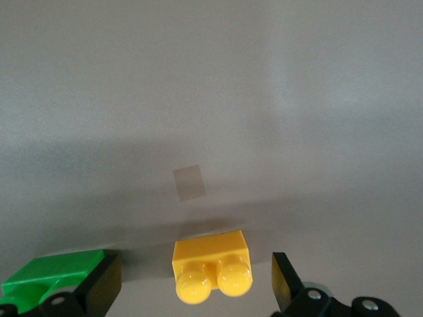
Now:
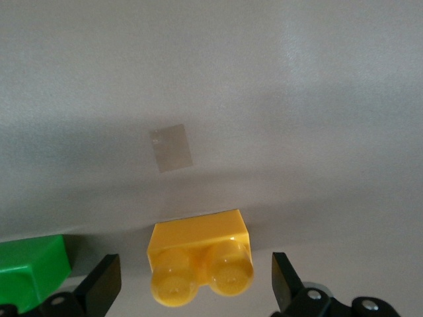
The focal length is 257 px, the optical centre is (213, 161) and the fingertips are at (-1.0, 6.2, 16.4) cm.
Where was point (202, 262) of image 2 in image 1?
[213, 271]
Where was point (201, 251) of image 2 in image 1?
[212, 262]
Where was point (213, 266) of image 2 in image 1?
[222, 274]
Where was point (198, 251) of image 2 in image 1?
[209, 263]
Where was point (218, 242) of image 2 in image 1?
[224, 255]
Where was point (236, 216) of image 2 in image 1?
[238, 235]
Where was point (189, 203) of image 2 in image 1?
[202, 225]
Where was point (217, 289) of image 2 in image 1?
[226, 292]
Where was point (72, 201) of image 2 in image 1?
[112, 222]
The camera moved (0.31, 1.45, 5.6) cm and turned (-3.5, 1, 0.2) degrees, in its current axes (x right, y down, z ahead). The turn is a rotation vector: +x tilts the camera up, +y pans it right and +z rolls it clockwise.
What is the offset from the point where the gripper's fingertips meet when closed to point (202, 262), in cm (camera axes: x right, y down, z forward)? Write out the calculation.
Match in image 1: (213, 271)
Lens distortion: small
Corrected for the turn = (213, 271) rotated by (3.5, -1, -0.2) degrees = (209, 253)
Disparity in y = 253 - 262 = -9 px, too small to triangulate
Depth by eye ≈ 15.9 cm
Right of the camera = (x - centre x) × depth / focal length = (202 - 213) × 15.9 / 257 = -0.7 cm
Down from the camera = (y - centre y) × depth / focal length = (262 - 161) × 15.9 / 257 = 6.2 cm
From the fingertips = (right, down, depth) - fingertips = (-0.7, 6.2, 15.9) - (-1.0, 6.2, 16.4) = (0.3, 0.0, -0.5) cm
Between the fingers? yes
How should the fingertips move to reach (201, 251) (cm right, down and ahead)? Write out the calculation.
Match in image 1: (212, 262)
Lens distortion: small
Corrected for the turn = (212, 262) rotated by (3.5, -1, -0.2) degrees = (208, 244)
Disparity in x = 208 - 201 = 7 px, too small to triangulate
Depth by eye ≈ 16.0 cm
Right of the camera = (x - centre x) × depth / focal length = (201 - 213) × 16.0 / 257 = -0.7 cm
Down from the camera = (y - centre y) × depth / focal length = (251 - 161) × 16.0 / 257 = 5.6 cm
From the fingertips = (right, down, depth) - fingertips = (-0.7, 5.6, 16.0) - (-1.0, 6.2, 16.4) = (0.3, -0.6, -0.4) cm
Between the fingers? yes
